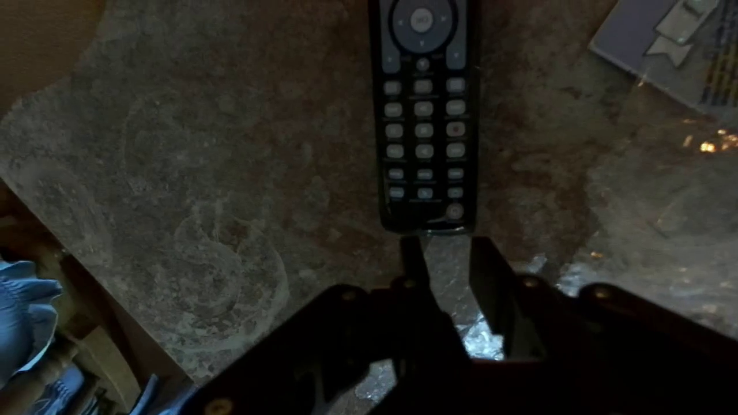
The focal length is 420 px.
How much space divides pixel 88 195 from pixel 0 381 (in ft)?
1.266

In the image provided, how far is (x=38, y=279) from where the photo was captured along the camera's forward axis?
47.8 centimetres

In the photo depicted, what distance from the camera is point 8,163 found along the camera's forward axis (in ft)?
0.886

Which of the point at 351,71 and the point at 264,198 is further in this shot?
the point at 264,198

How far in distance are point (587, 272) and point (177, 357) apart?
27.1 cm

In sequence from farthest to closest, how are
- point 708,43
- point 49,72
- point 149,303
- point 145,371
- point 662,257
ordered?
point 145,371 → point 149,303 → point 49,72 → point 662,257 → point 708,43

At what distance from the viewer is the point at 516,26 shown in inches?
7.56

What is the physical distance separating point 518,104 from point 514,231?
0.067 metres

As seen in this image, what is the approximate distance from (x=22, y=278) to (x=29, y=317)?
0.047m

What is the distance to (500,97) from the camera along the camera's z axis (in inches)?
8.02

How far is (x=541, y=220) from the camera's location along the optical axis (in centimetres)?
22.0

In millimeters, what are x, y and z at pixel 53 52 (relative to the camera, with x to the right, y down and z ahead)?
(-180, -89, 239)

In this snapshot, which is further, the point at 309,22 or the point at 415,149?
the point at 309,22

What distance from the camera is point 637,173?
20.0cm

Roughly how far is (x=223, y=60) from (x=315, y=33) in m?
0.052

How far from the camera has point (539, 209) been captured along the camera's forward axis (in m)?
0.219

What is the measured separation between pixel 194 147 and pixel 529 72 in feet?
0.600

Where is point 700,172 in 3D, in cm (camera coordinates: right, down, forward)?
(14.9, -1.8, 19.2)

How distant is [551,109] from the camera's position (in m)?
0.201

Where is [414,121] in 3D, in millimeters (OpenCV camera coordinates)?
(18, -38, 181)

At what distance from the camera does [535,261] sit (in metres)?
0.228

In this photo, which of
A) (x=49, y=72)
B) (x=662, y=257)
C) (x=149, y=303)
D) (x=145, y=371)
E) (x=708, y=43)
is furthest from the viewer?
(x=145, y=371)

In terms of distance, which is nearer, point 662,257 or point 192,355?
point 662,257
